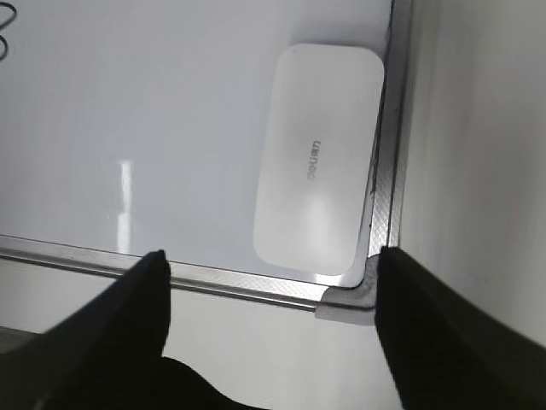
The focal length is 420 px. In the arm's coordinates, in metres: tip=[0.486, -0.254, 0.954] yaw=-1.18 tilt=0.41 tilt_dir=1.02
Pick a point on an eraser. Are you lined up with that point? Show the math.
Eraser: at (317, 165)
Spot straight below the gripper: (321, 211)
Gap right in the picture ≈ -0.003 m
Gap up in the picture ≈ 0.027 m
Picture right, in the arm's axes = (cos(yaw), sin(yaw)) = (cos(-1.18), sin(-1.18)) = (0.381, -0.925)
Picture up, in the arm's axes = (-sin(yaw), cos(yaw)) = (0.925, 0.381)
Move = gap right × picture right + gap up × picture up = -0.003 × (0.381, -0.925) + 0.027 × (0.925, 0.381) = (0.024, 0.013) m
New position = tip + move = (0.486, -0.254) + (0.024, 0.013) = (0.510, -0.241) m
Length of the move = √(0.024² + 0.013²) = 0.027 m
Lined up (within 0.02 m)? 0.027 ≥ 0.02, so no
